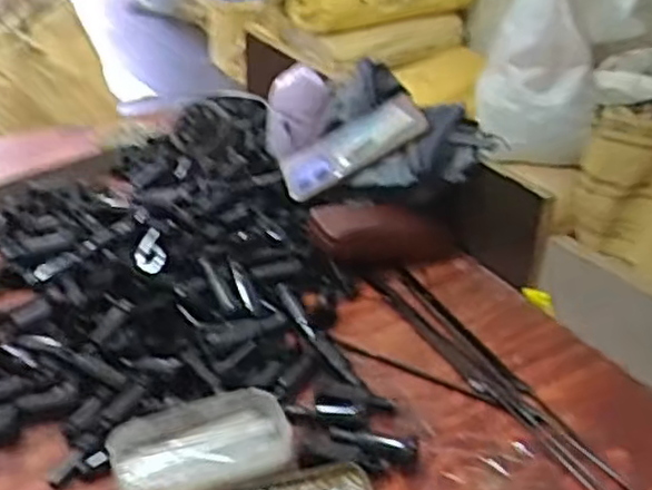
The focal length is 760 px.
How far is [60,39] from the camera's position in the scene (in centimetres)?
185.8

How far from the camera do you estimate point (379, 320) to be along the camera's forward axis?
0.688 metres

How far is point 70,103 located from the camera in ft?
5.415

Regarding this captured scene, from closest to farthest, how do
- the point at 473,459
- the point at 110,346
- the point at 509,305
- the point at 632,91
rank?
the point at 473,459
the point at 110,346
the point at 509,305
the point at 632,91

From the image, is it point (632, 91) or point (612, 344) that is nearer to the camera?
point (612, 344)

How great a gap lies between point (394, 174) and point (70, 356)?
0.346 metres

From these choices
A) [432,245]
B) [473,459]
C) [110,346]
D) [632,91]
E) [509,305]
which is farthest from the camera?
[632,91]

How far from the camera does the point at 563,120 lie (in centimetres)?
170.0

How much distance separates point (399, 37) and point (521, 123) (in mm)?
543

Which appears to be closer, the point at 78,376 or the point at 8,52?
the point at 78,376

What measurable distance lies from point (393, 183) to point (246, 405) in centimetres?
29.1

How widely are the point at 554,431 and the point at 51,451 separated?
37.5 cm

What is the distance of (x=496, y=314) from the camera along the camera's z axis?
2.257ft

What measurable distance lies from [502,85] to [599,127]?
29.9 cm

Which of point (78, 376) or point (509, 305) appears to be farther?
point (509, 305)

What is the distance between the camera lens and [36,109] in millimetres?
1645

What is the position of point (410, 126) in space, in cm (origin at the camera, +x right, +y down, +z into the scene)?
(8.6, -12.1, 76.6)

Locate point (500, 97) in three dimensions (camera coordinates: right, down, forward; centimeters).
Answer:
(43.0, -36.4, 184.3)

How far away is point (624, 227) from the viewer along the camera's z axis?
158.6 cm

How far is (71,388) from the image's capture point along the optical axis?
59.3 cm

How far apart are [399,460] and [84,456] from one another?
22.2 cm

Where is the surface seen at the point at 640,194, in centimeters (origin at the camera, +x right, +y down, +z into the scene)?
(65.5, -10.6, 154.8)

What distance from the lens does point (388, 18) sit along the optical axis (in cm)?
213.7
